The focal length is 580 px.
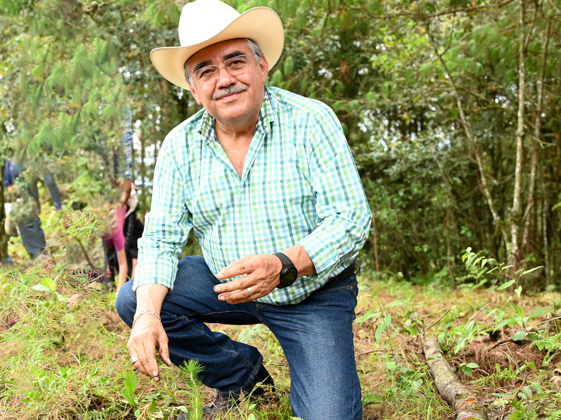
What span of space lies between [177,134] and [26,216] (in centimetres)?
524

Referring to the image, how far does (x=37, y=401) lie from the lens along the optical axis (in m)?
2.29

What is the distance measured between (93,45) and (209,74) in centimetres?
417

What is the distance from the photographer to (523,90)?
5.90 m

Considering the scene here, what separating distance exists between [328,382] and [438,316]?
2126 mm

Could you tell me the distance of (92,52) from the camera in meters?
5.93

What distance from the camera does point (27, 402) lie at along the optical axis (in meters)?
2.31

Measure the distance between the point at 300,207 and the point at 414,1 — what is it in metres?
5.50

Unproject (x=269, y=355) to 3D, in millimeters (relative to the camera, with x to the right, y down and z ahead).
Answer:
(-60, 785, 3102)

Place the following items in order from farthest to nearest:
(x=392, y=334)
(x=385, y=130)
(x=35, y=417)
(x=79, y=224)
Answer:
(x=385, y=130), (x=392, y=334), (x=79, y=224), (x=35, y=417)

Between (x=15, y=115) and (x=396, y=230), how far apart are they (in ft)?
21.3

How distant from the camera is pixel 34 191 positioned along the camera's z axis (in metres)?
6.89

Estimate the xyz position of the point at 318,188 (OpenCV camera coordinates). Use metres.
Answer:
(0.15, -0.08, 2.24)

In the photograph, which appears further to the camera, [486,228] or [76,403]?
[486,228]

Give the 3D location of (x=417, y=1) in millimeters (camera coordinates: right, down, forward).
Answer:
(1589, -2422, 6836)

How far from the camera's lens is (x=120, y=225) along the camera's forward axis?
209 inches

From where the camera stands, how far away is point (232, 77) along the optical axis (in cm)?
235

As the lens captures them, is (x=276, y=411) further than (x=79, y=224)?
No

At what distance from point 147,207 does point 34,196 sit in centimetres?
195

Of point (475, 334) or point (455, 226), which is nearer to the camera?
point (475, 334)

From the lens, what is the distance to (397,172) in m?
9.40

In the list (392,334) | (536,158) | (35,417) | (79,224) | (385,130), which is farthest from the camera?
(385,130)

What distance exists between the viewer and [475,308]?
13.9 ft
